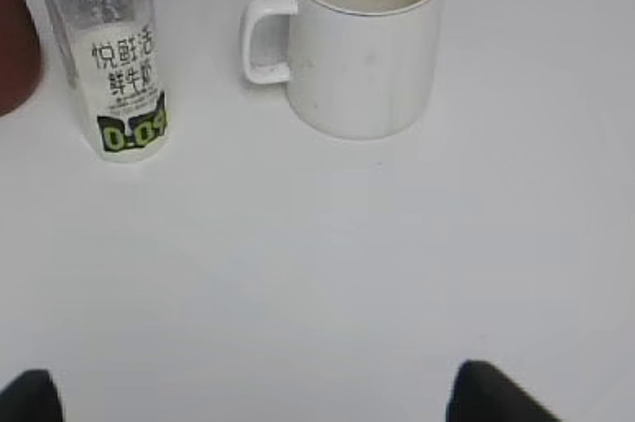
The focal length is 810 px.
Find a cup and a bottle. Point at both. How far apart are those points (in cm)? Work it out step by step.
Cup: at (356, 30), depth ~ 42.8 cm
Bottle: at (101, 5), depth ~ 39.2 cm
Offset across the image ~ 12.7 cm
Depth offset = 42.8 - 39.2 = 3.6 cm
Straight-line distance = sqrt(offset across the image**2 + depth offset**2) = sqrt(12.7**2 + 3.6**2) = 13.2 cm
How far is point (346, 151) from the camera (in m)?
0.470
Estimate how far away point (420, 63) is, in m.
0.455
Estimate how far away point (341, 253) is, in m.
0.425
